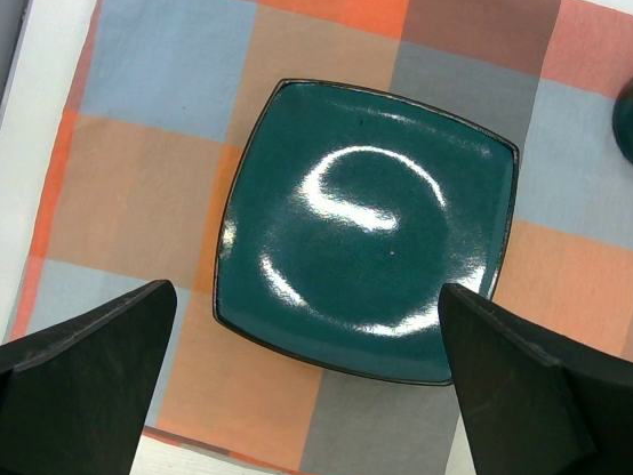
Prompt: Let me know the depth of the plate @ (362, 233).
Response: around 0.293 m

Prompt: Range to the point at (81, 141)?
Response: around 0.309 m

Prompt: What's the distance to the point at (383, 95) from the camera position?
Response: around 0.295 m

Prompt: Need the closer of the point at (566, 349) and the point at (259, 370) to the camera.
Response: the point at (566, 349)

Prompt: Kindly provide the distance between the plate @ (362, 233) and the point at (259, 370).
Response: around 0.117 m

Prompt: Quick check: how far is the point at (286, 191) from the point at (383, 95)?
Response: around 0.091 m

